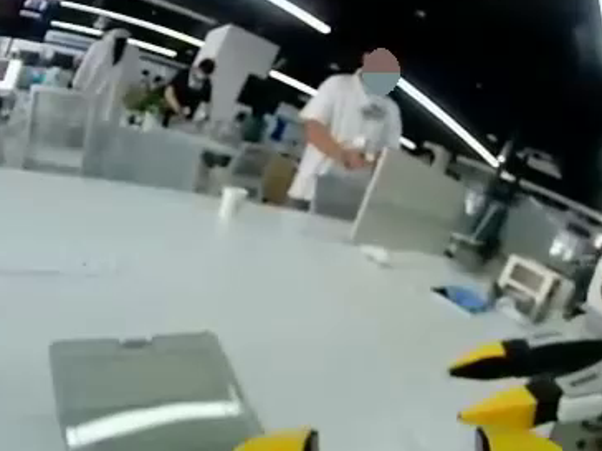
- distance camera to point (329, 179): 1.57 metres
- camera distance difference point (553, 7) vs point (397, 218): 0.52 metres
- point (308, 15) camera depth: 3.77 metres
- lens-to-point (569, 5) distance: 1.68 metres
